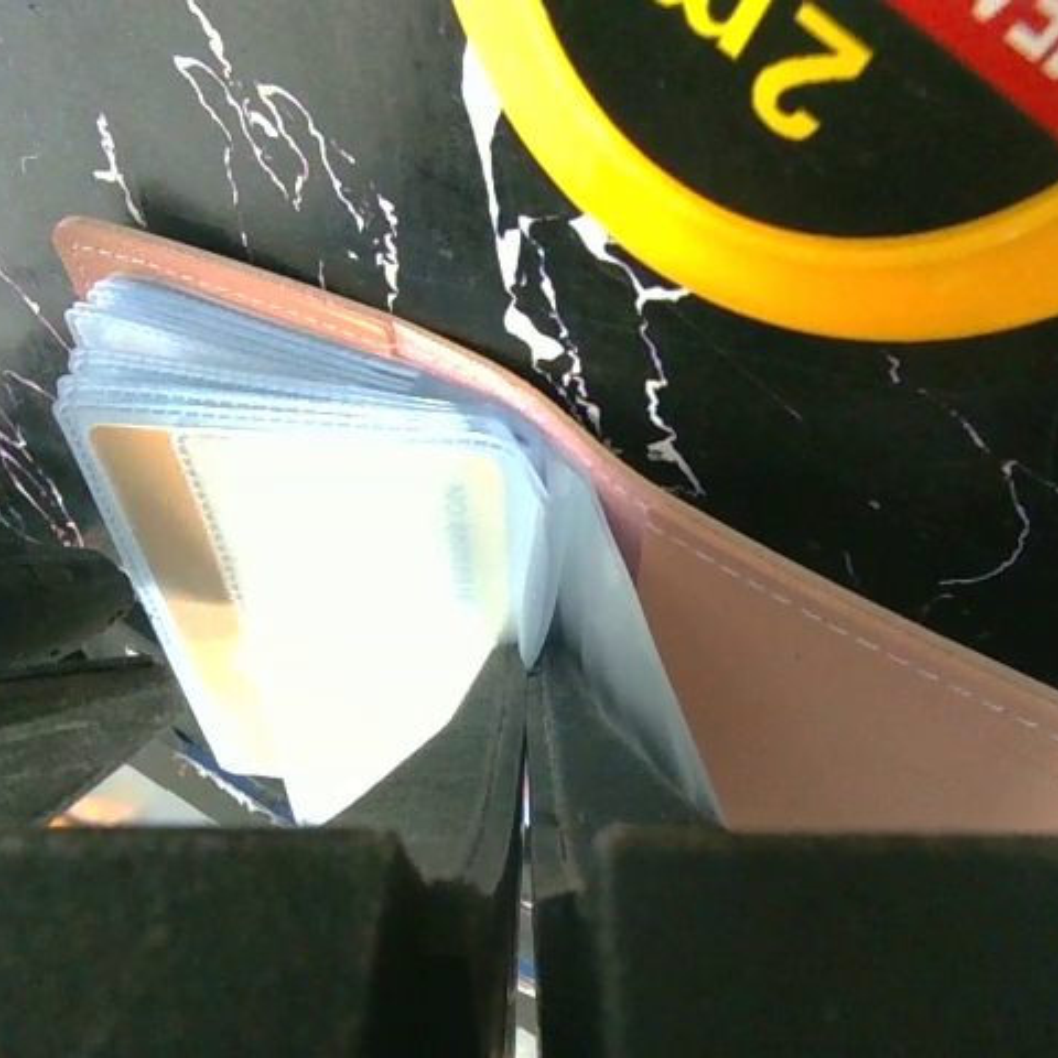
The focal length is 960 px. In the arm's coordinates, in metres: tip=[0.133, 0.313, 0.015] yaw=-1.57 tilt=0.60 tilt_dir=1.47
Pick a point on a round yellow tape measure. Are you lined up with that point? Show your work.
Round yellow tape measure: at (904, 170)
Spot straight below the gripper: (543, 641)
Error right in the picture ≈ 0.038 m
Error up in the picture ≈ 0.096 m
Picture right, in the arm's axes = (cos(yaw), sin(yaw)) = (cos(-1.57), sin(-1.57)) = (0.001, -1.000)
Picture up, in the arm's axes = (-sin(yaw), cos(yaw)) = (1.000, 0.001)
Move = error right × picture right + error up × picture up = 0.038 × (0.001, -1.000) + 0.096 × (1.000, 0.001) = (0.096, -0.038) m
Target = tip + move = (0.133, 0.313) + (0.096, -0.038) = (0.229, 0.275) m
Distance to move = √(0.096² + (-0.038)²) = 0.103 m
Lined up (within 0.02 m)? 0.103 ≥ 0.02, so no
